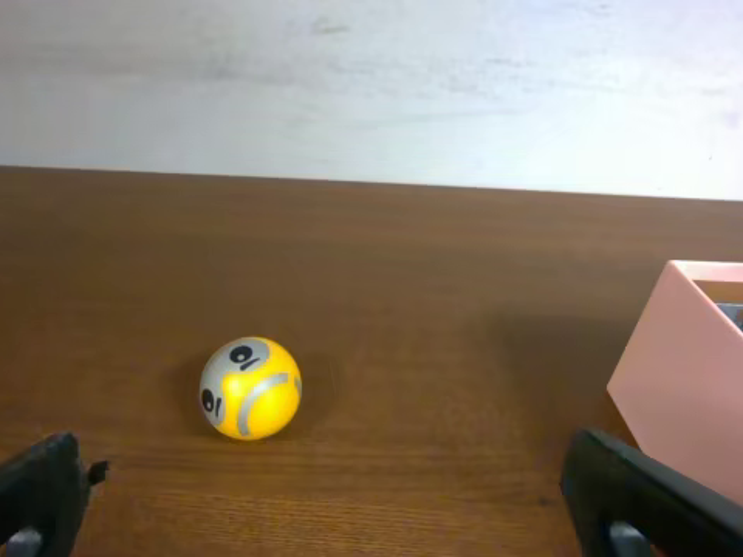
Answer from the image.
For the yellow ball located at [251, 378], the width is 0.056 metres.
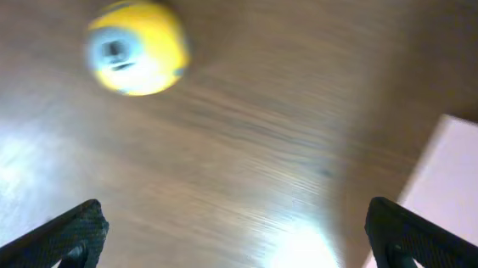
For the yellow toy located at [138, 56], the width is 0.058 metres.
